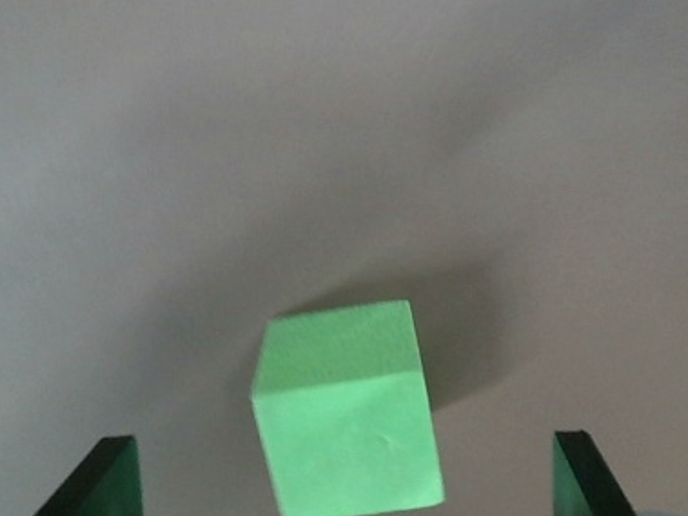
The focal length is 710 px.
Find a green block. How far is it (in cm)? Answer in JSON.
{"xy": [349, 411], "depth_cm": 22.4}
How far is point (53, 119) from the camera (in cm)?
26.1
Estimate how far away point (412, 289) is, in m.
0.288
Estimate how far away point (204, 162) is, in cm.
26.9
